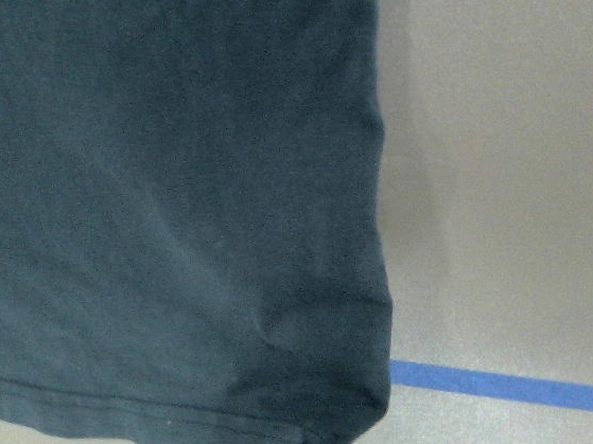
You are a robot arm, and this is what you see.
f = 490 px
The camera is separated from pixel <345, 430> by 170 mm.
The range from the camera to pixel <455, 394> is 181 mm.
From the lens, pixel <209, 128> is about 168 mm away.
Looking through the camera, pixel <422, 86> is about 153 mm away.
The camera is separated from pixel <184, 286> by 188 mm.
